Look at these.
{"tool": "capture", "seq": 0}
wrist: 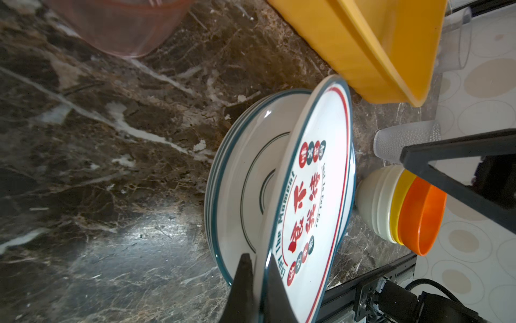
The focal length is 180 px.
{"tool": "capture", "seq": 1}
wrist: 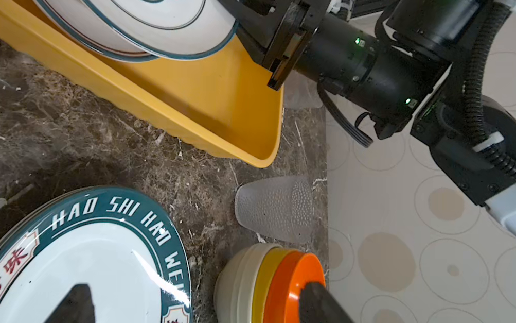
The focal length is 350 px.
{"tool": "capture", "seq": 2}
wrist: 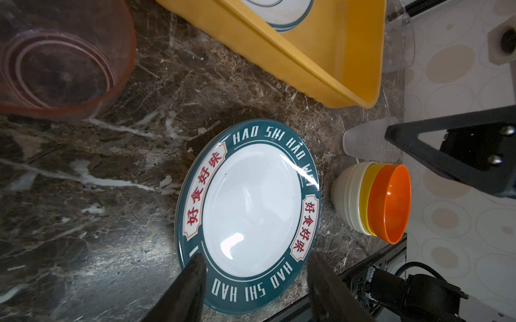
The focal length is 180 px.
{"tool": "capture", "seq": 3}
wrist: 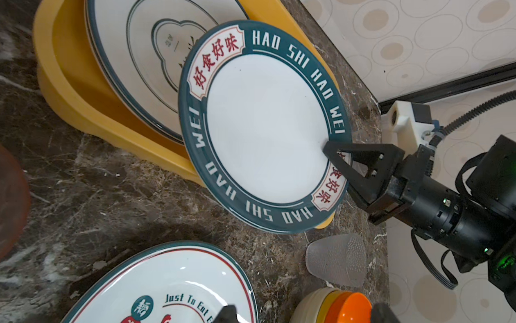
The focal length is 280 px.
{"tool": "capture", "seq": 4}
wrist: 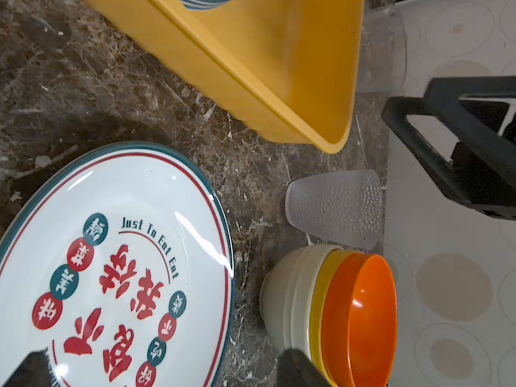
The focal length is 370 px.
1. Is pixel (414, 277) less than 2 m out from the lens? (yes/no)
yes
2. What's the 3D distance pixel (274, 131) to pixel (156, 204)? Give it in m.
0.126 m
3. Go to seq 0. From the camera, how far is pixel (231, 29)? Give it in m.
0.162 m
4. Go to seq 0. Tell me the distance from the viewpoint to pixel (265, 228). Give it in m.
0.076 m
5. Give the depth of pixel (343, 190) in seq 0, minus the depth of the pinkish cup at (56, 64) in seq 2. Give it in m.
0.071 m
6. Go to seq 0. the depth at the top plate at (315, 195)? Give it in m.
0.157 m
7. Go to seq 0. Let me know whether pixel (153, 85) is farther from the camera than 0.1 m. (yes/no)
yes
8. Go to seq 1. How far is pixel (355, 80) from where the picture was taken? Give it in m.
0.313 m
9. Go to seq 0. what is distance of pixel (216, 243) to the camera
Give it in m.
0.135 m
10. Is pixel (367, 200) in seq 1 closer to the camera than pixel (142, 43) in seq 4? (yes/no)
no
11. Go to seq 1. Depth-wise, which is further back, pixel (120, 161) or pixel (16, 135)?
pixel (120, 161)
